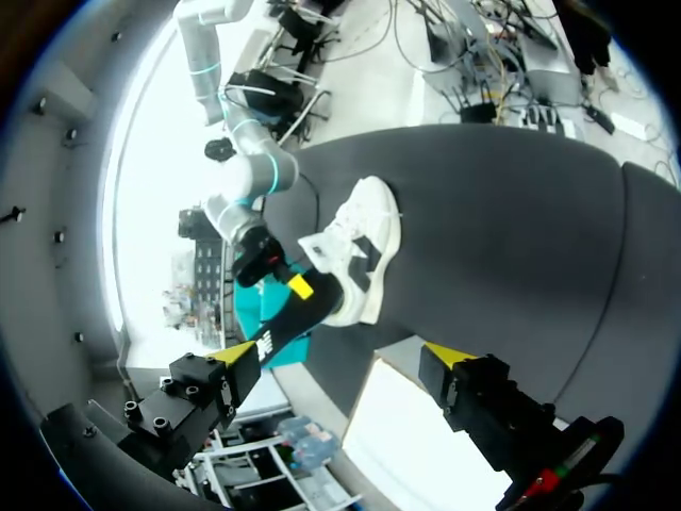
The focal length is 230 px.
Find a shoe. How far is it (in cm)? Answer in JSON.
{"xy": [355, 249], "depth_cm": 37.9}
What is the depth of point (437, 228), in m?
0.331
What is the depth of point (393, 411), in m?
0.266
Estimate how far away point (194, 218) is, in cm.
225.9
